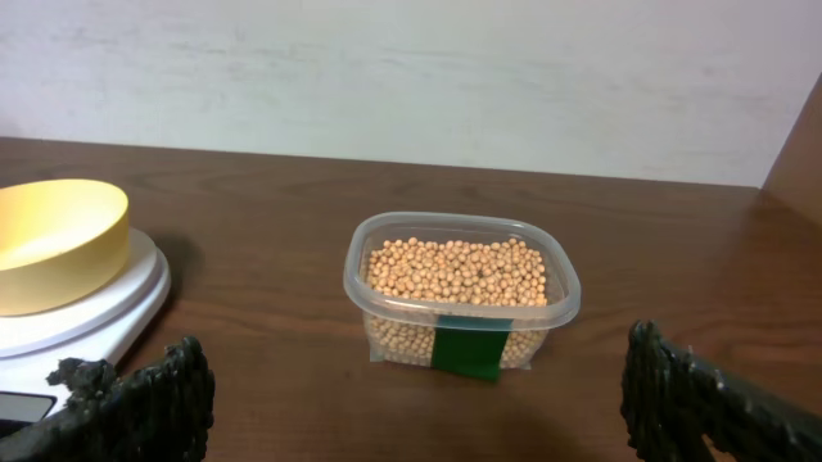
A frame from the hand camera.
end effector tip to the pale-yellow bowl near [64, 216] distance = 14.3 in
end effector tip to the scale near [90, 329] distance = 10.9 in
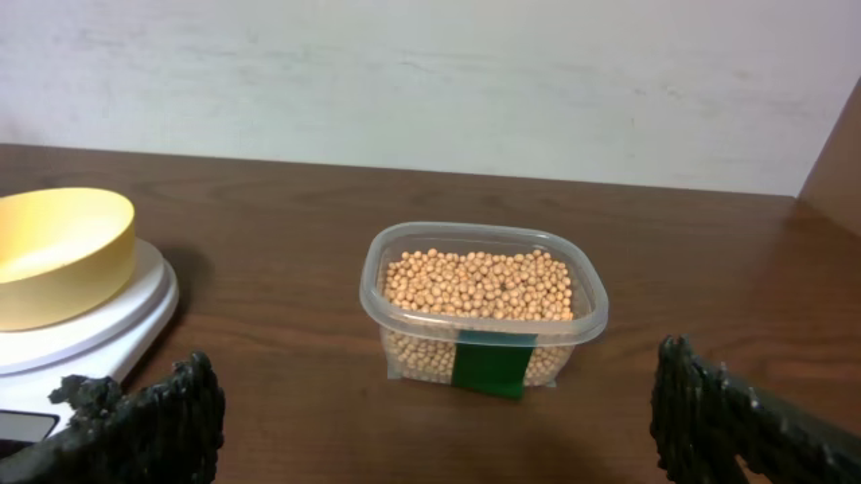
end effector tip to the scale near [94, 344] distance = 10.9 in
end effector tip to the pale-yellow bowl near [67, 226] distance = 14.3 in
